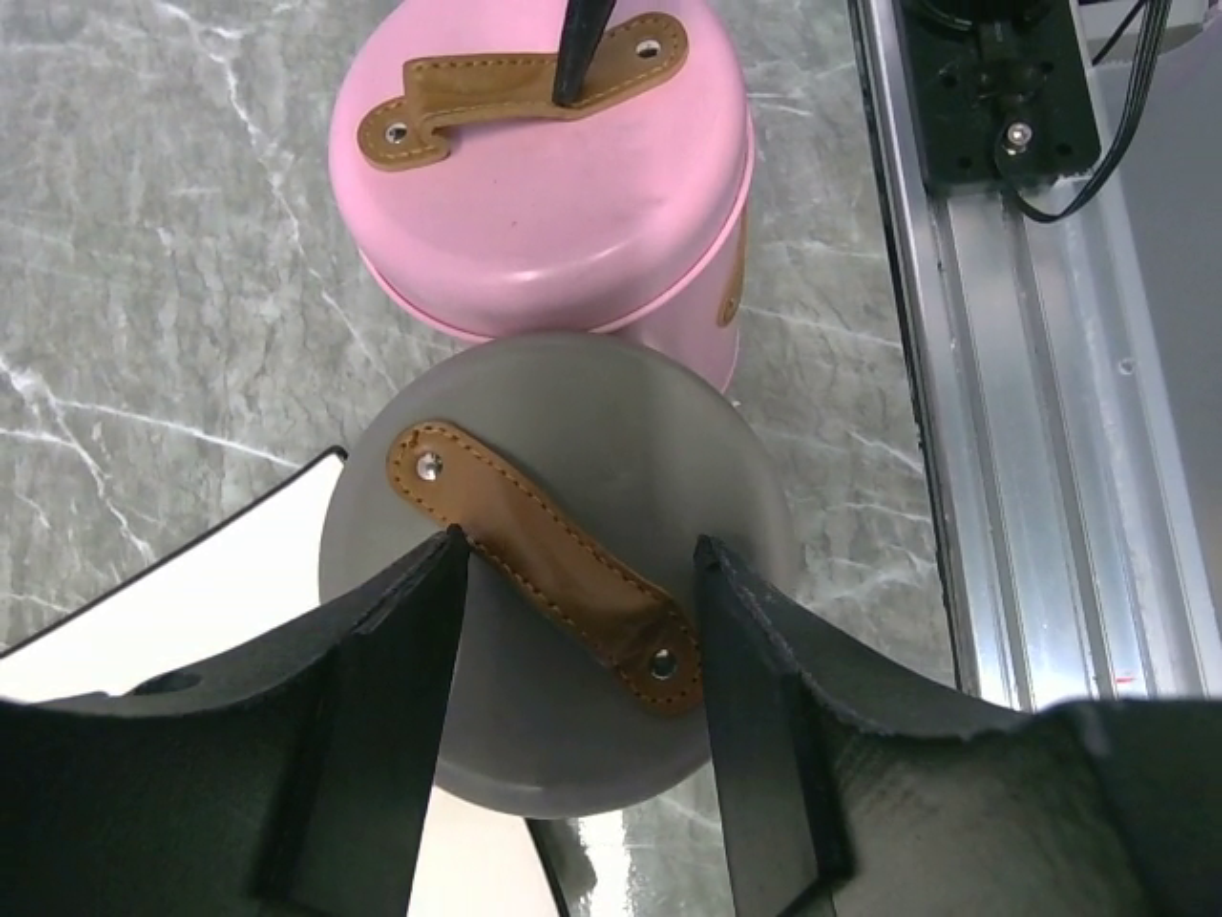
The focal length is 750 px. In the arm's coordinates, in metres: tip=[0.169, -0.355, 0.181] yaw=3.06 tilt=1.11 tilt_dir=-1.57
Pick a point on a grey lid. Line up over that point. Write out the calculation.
Grey lid: at (631, 432)
Spot straight below the gripper: (578, 552)
Gap right in the image: about 0.010 m
Gap up in the image: about 0.026 m
Image right, in the arm's axes = (cos(yaw), sin(yaw)) = (cos(3.06), sin(3.06)) = (-0.997, 0.082)
Image up, in the arm's axes = (-sin(yaw), cos(yaw)) = (-0.082, -0.997)
Move = gap right * image right + gap up * image up = 0.010 * (-0.997, 0.082) + 0.026 * (-0.082, -0.997) = (-0.012, -0.025) m
Target = tip + move = (0.169, -0.355) + (-0.012, -0.025) = (0.157, -0.380) m
Distance to move = sqrt((-0.012)^2 + (-0.025)^2) = 0.028 m
Lined up to begin with (within 0.02 m)? 0.028 >= 0.02, so no
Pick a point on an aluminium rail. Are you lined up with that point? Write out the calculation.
Aluminium rail: at (993, 381)
Spot straight below the gripper: (578, 552)
Gap right in the image: about 0.137 m
Gap up in the image: about 0.088 m
Image right, in the arm's axes = (cos(yaw), sin(yaw)) = (cos(3.06), sin(3.06)) = (-0.997, 0.082)
Image up, in the arm's axes = (-sin(yaw), cos(yaw)) = (-0.082, -0.997)
Move = gap right * image right + gap up * image up = 0.137 * (-0.997, 0.082) + 0.088 * (-0.082, -0.997) = (-0.144, -0.077) m
Target = tip + move = (0.169, -0.355) + (-0.144, -0.077) = (0.025, -0.432) m
Distance to move = sqrt((-0.144)^2 + (-0.077)^2) = 0.163 m
Lined up (within 0.02 m)? 0.163 >= 0.02, so no
